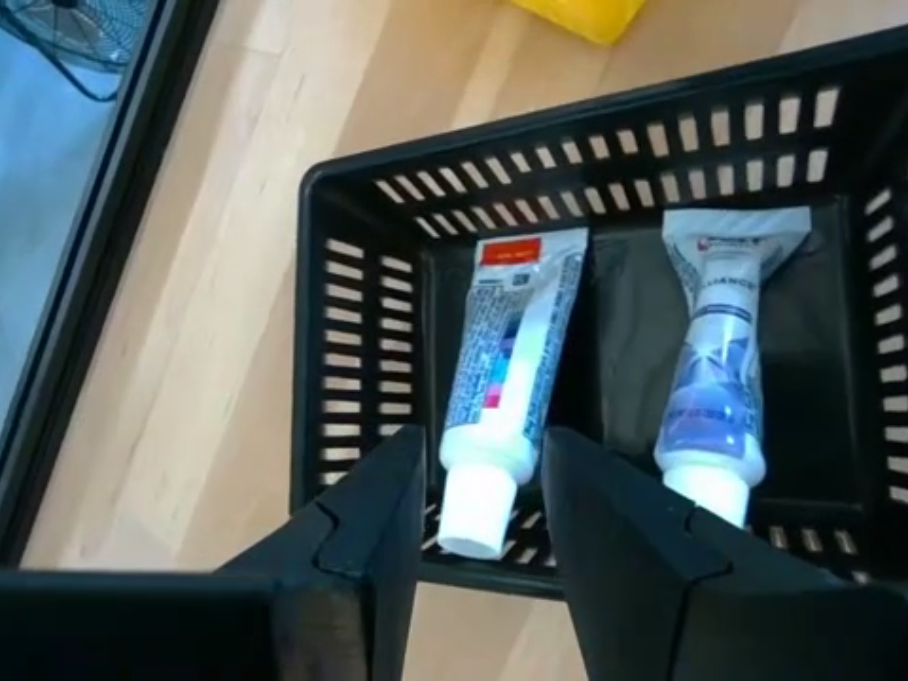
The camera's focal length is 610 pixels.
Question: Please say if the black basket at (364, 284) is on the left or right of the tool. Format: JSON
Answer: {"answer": "left"}

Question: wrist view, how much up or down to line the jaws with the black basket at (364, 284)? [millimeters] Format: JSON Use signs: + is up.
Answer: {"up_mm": 8}

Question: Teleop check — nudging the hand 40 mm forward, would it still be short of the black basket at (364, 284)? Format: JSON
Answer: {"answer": true}

